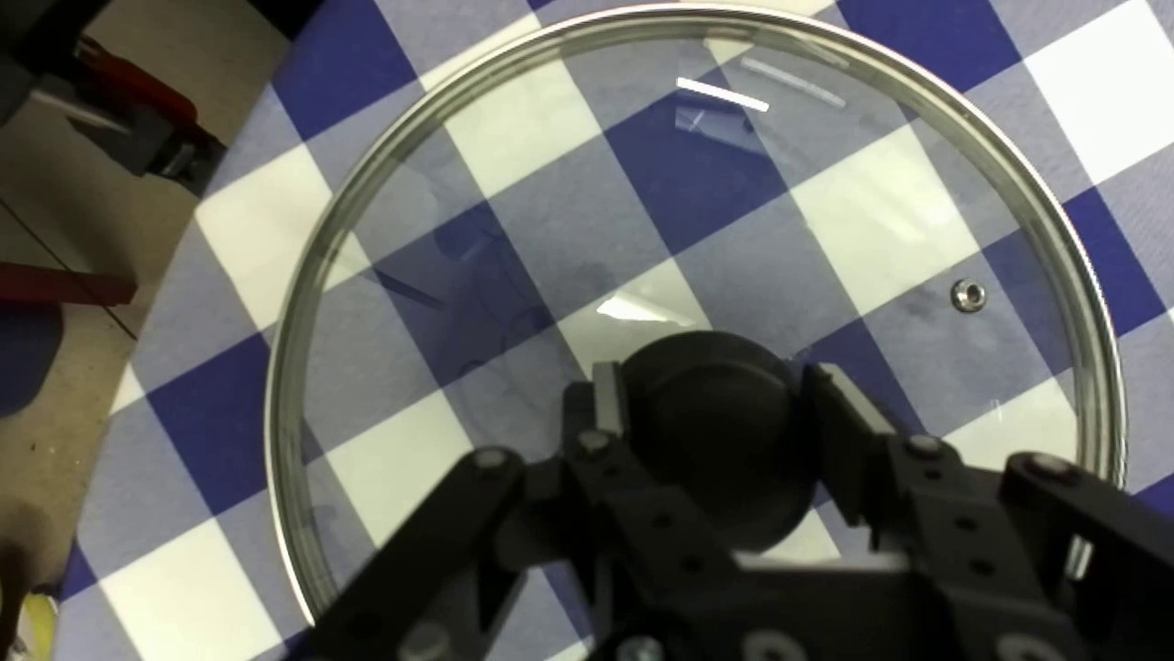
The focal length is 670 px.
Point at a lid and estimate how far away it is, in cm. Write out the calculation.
Location: (691, 168)
Opposite edges: (275, 344), (1063, 214)
Apparent size = sqrt((1063 - 275)^2 + (344 - 214)^2) = 799 px
True size: about 23.5 cm
Depth = focal length * true size / apparent size = 670 * 23.5 / 799 = 19.7 cm
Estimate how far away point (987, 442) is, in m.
0.204
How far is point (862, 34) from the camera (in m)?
0.202
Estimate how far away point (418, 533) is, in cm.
10.1
